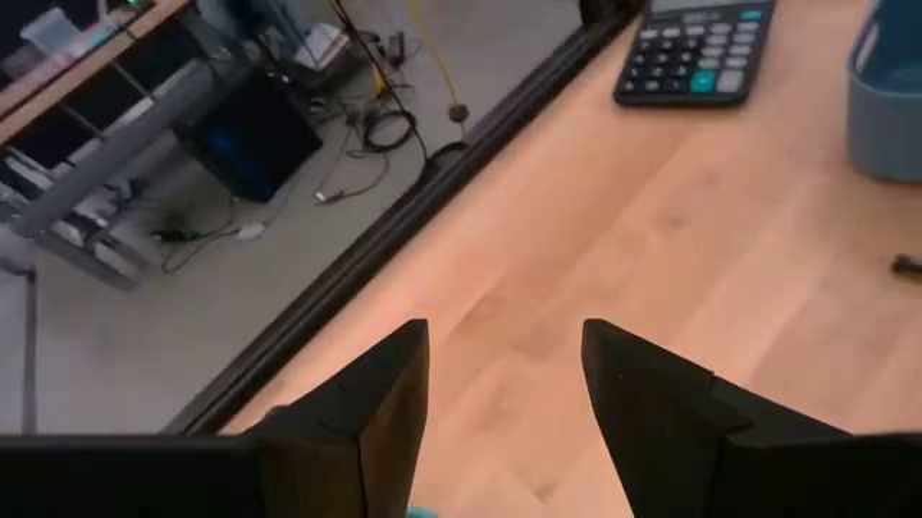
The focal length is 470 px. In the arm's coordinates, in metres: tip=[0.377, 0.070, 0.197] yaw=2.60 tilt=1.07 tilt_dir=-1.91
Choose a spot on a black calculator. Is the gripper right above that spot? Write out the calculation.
Black calculator: pixel (699, 42)
Spot straight below the gripper: (613, 516)
Error right in the image ~ 0.157 m
Error up in the image ~ 0.373 m
Image right, in the arm's axes = (cos(yaw), sin(yaw)) = (cos(2.60), sin(2.60)) = (-0.857, 0.516)
Image up, in the arm's axes = (-sin(yaw), cos(yaw)) = (-0.516, -0.857)
Move = error right * image right + error up * image up = 0.157 * (-0.857, 0.516) + 0.373 * (-0.516, -0.857) = (-0.327, -0.239) m
Goal = tip + move = (0.377, 0.070) + (-0.327, -0.239) = (0.050, -0.169) m
Length of the move = sqrt((-0.327)**2 + (-0.239)**2) = 0.405 m
Lined up (within 0.02 m)? 0.405 >= 0.02, so no
